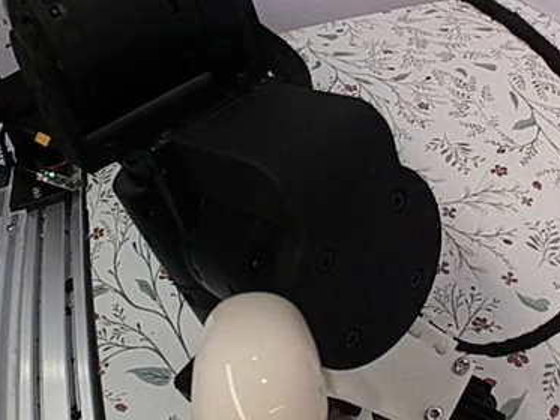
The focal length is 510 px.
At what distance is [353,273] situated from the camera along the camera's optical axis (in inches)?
4.95

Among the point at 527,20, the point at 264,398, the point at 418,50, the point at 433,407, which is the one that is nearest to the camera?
the point at 264,398

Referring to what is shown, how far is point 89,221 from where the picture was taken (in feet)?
1.514

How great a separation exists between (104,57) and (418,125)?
1.393 ft

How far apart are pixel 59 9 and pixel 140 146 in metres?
0.050

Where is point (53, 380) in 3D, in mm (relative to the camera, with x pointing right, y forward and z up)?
(-165, 338, -127)

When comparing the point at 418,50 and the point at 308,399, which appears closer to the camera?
the point at 308,399

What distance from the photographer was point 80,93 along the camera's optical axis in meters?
0.144

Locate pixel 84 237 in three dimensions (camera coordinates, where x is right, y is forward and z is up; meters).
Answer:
(-0.180, 0.451, -0.027)

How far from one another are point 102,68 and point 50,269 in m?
0.327

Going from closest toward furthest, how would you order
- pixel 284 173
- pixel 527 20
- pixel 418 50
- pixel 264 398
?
pixel 264 398 < pixel 284 173 < pixel 418 50 < pixel 527 20

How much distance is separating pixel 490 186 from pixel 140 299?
31.8 cm

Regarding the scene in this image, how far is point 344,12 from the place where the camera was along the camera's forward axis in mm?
784

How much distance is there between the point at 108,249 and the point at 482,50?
527 mm

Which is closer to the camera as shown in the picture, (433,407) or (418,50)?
(433,407)

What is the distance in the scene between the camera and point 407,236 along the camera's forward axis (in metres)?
0.135

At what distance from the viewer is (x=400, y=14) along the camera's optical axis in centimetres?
73.3

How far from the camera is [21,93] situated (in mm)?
453

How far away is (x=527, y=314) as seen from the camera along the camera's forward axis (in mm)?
338

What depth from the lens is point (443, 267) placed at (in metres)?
0.380

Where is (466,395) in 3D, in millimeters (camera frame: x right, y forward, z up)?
(76, 190, -76)

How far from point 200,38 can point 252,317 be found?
10.9 centimetres

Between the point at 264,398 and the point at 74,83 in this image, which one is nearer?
the point at 264,398
